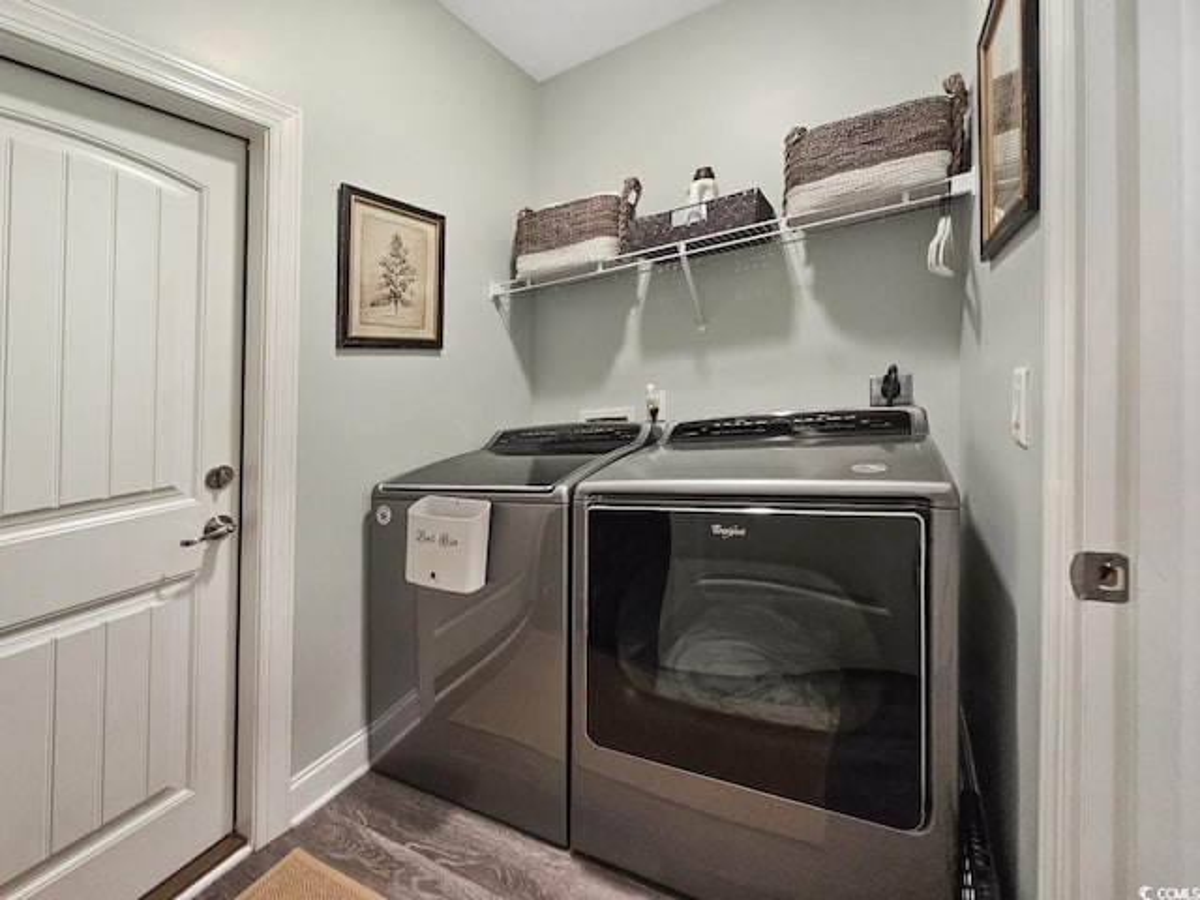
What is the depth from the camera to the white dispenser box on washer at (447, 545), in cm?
136.5
